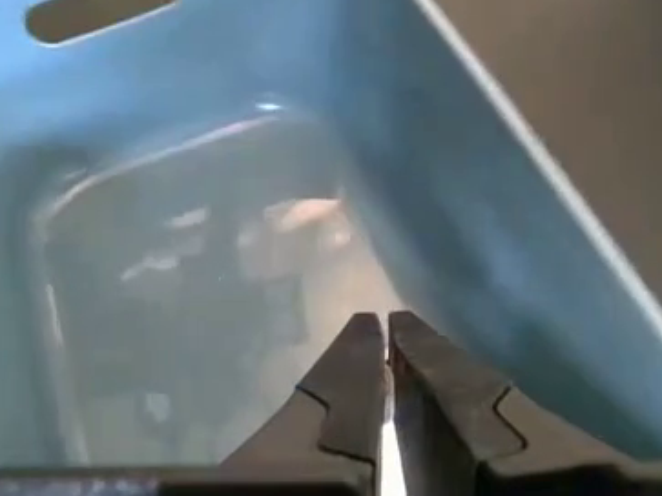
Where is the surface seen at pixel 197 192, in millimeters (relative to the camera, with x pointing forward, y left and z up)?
(209, 47, 20)

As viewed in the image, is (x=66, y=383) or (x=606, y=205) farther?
(x=606, y=205)

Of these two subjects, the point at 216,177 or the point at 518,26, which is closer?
the point at 216,177

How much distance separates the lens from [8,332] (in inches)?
6.92

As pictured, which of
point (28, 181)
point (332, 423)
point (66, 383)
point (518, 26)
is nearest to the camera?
point (332, 423)

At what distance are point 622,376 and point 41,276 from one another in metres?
0.174

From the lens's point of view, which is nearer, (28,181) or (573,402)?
(573,402)

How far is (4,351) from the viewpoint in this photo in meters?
0.170

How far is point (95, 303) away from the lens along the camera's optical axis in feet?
0.628

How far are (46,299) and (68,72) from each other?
0.074 m

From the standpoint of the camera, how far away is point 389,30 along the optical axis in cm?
15.5

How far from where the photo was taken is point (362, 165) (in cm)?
20.2

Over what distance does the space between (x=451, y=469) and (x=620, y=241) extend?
149mm

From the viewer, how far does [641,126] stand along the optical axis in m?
0.215

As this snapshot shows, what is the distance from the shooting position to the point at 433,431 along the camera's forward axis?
0.256 feet

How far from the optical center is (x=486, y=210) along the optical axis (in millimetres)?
139

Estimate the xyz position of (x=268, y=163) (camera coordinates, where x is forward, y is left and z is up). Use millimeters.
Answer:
(212, 22, 30)

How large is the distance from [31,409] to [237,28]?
0.433 ft

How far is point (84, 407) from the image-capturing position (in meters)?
0.176

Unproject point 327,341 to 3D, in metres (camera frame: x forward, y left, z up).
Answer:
(0.181, 0.001, -0.029)

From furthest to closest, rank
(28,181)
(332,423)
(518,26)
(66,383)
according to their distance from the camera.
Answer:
(518,26), (28,181), (66,383), (332,423)

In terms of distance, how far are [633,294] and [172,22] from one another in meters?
0.151

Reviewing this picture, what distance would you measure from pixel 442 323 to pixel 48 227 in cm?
13.7
